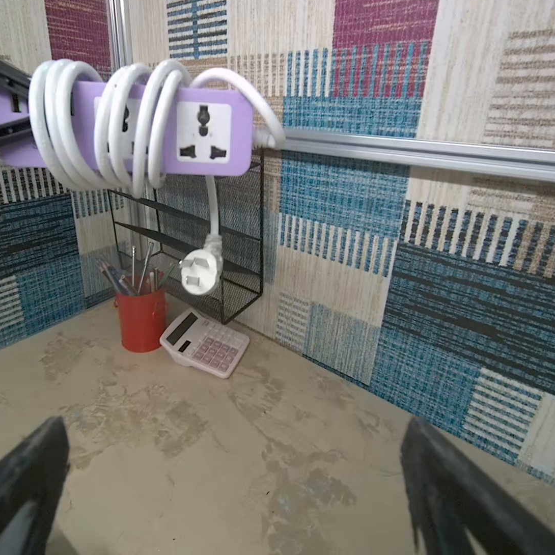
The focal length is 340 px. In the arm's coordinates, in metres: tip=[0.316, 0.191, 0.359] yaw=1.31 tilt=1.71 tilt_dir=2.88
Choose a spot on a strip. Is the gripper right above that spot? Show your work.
Strip: at (209, 124)
Spot straight below the gripper: below the picture
Gap right in the picture ≈ -0.021 m
Gap up in the picture ≈ 0.155 m
Picture right, in the arm's axes = (cos(yaw), sin(yaw)) = (cos(1.31), sin(1.31)) = (0.258, 0.966)
Picture up, in the arm's axes = (-sin(yaw), cos(yaw)) = (-0.966, 0.258)
Move = gap right * picture right + gap up * picture up = -0.021 * (0.258, 0.966) + 0.155 * (-0.966, 0.258) = (-0.155, 0.020) m
New position = tip + move = (0.316, 0.191) + (-0.155, 0.020) = (0.161, 0.211) m
Length of the move = sqrt((-0.155)^2 + 0.020^2) = 0.156 m
Lined up (within 0.02 m)? 0.156 >= 0.02, so no
